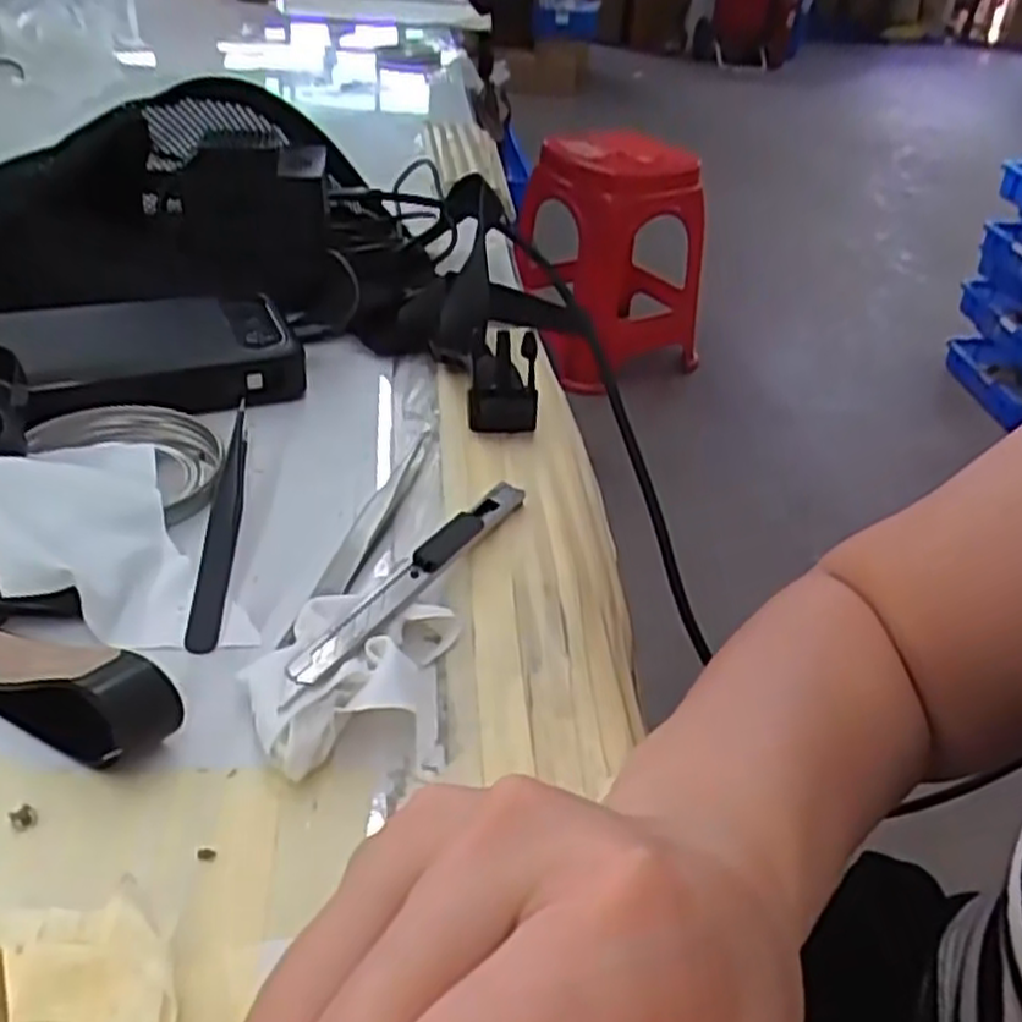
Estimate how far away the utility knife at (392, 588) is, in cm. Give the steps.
Edges: (279, 708), (524, 491)
Physical span across the view ≈ 11.0 cm
Apparent span = √((524 − 279)² + (708 − 491)²) = 327 px
Focal length ≈ 940 px
Depth = focal length × physical span / apparent span = 940 × 11.0 / 327 = 31.6 cm
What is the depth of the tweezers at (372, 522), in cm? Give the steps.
Edges: (432, 428), (326, 595)
Physical span across the view ≈ 7.6 cm
Apparent span = √((432 − 326)² + (595 − 428)²) = 198 px
Depth = focal length × physical span / apparent span = 940 × 7.6 / 198 = 36.1 cm
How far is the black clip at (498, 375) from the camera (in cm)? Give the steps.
Edges: (501, 329), (501, 433)
Physical span across the view ≈ 4.5 cm
Apparent span = 433 − 329 = 104 px
Depth = focal length × physical span / apparent span = 940 × 4.5 / 104 = 40.7 cm
